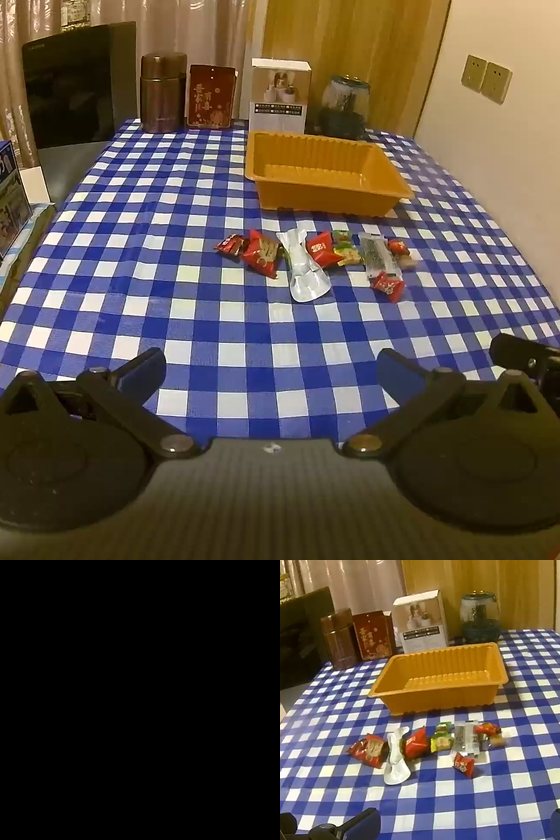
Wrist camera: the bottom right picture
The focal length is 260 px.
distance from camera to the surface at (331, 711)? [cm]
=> 63.1
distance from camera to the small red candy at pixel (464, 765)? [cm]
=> 36.0
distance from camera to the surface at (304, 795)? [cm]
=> 40.0
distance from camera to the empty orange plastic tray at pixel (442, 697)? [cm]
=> 50.8
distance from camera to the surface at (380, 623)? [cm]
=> 79.4
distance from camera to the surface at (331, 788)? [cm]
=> 40.4
